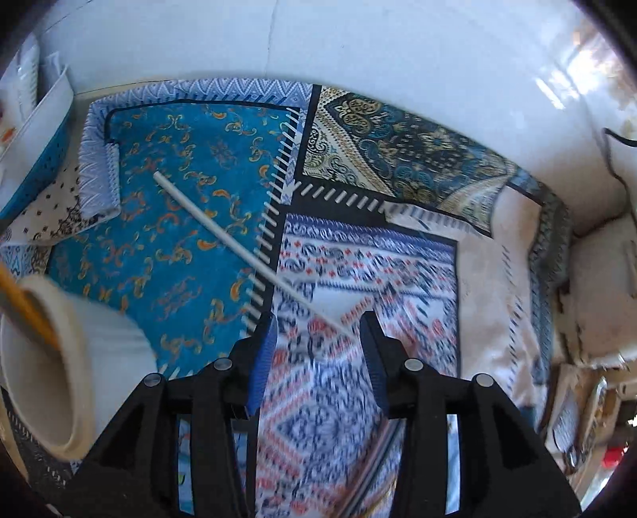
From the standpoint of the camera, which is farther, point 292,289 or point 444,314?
point 444,314

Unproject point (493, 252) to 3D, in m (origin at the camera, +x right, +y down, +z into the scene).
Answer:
(0.207, -0.005, 0.237)

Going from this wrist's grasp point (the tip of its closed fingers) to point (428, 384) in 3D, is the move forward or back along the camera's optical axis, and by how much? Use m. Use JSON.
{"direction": "back", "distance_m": 0.066}

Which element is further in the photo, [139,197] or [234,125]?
[234,125]

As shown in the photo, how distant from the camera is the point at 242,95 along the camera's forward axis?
0.17m

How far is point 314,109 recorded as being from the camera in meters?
0.19

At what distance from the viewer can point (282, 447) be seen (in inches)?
5.28

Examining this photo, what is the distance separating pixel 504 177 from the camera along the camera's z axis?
218 millimetres

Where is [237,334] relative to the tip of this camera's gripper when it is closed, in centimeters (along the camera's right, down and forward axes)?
(-5.5, 1.8, 2.4)

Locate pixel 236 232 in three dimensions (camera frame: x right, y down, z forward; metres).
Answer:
(-0.062, -0.018, 0.177)

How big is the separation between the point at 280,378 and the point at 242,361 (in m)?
0.09

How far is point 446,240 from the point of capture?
21.9cm

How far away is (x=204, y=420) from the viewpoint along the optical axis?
5.0cm

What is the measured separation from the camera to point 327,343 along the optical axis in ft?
0.54

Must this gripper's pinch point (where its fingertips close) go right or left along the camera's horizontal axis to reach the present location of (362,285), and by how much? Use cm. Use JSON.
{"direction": "right", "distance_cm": 3.4}

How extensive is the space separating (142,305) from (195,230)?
0.07 m

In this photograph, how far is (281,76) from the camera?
17.0cm

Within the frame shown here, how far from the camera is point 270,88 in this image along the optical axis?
0.16m

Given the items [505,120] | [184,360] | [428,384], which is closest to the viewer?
[428,384]

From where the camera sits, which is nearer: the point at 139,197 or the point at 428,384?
the point at 428,384

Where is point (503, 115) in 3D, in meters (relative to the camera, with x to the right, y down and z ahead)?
(0.178, -0.136, 0.156)

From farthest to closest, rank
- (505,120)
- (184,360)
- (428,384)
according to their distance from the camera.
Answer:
1. (505,120)
2. (184,360)
3. (428,384)

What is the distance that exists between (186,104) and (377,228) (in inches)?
8.51

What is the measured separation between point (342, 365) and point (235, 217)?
0.450 feet

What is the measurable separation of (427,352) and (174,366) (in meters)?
0.20

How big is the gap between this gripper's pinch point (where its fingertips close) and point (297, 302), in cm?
4.4

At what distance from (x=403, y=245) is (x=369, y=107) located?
0.12 meters
